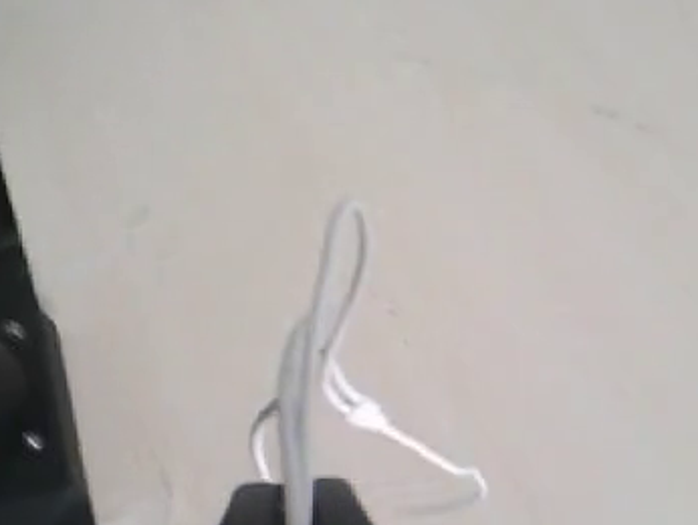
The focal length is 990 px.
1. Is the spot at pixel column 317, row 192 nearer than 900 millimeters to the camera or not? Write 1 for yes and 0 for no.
1
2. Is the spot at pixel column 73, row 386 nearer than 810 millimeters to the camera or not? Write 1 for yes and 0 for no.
1
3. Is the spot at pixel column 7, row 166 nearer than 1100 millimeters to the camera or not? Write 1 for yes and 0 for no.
1
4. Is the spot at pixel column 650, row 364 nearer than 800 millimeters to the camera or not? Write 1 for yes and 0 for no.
1
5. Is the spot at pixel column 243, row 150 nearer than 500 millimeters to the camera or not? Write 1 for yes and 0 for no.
0
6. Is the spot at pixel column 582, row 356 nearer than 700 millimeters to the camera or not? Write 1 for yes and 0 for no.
1
